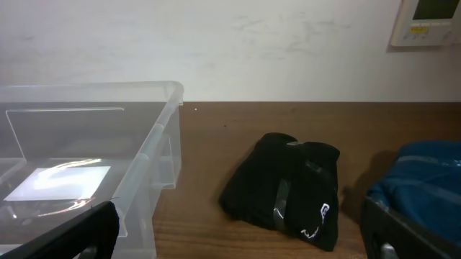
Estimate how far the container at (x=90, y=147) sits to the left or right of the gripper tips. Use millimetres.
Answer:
240 to the left
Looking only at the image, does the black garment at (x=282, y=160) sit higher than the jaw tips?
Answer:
yep
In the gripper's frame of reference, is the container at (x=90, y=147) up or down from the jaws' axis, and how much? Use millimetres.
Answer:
124 down
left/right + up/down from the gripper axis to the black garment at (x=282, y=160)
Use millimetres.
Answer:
72 to the right; 99 down
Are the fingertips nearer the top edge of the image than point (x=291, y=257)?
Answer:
yep
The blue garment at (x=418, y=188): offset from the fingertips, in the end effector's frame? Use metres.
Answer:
0.217 to the right; 0.101 down; 0.143 forward
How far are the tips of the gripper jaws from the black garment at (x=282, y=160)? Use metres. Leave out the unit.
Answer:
0.232
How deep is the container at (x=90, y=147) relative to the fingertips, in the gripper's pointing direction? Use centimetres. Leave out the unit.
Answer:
27.7
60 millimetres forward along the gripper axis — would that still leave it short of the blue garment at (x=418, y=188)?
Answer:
yep
